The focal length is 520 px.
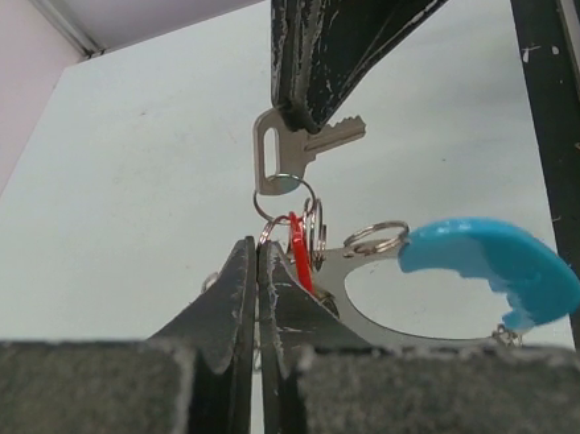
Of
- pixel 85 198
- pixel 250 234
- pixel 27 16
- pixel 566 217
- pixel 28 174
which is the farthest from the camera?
pixel 27 16

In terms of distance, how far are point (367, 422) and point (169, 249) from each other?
1.709 ft

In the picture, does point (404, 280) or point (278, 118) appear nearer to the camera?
point (278, 118)

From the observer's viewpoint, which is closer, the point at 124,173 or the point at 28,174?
the point at 124,173

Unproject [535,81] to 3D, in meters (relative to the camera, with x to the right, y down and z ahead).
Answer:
(0.220, -0.123, 0.467)

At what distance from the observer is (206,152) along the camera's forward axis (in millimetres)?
595

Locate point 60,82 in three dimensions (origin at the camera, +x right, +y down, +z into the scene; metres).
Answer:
(-0.396, -0.232, 0.855)

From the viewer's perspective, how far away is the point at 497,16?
52.1cm

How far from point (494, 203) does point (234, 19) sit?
18.95 inches

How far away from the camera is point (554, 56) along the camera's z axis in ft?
1.55

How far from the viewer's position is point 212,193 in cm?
55.6

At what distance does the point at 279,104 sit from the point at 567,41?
435 millimetres

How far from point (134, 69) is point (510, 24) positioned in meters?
0.53

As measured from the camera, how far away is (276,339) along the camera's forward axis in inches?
3.18

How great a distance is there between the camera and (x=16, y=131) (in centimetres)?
77.5

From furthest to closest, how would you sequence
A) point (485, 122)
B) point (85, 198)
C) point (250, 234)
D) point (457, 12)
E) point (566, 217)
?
point (85, 198) → point (457, 12) → point (250, 234) → point (485, 122) → point (566, 217)

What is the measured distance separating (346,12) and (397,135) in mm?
360

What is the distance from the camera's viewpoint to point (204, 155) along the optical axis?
594 millimetres

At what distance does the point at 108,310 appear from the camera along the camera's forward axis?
0.53 m

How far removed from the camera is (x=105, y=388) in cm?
3.3

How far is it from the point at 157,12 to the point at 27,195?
37.7cm

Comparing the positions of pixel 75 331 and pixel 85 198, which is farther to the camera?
pixel 85 198

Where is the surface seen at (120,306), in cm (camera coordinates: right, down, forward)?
(-17.3, 9.1, 52.3)
